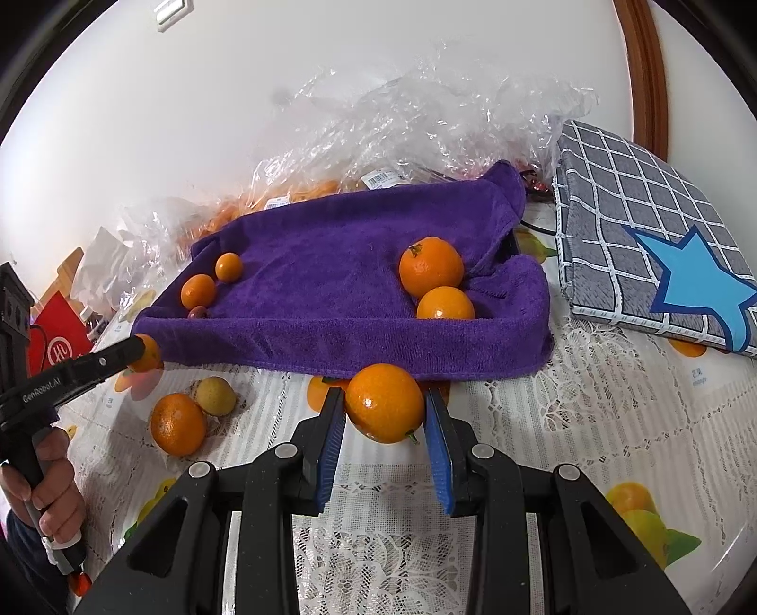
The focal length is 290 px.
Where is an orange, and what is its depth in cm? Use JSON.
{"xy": [429, 263], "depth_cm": 17.4}
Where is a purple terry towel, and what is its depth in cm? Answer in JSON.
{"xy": [319, 300], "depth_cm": 22.4}
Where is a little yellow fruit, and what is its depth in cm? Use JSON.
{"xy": [214, 396], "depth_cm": 15.6}
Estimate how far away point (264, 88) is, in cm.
33.5
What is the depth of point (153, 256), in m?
0.345
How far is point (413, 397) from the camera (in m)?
0.107
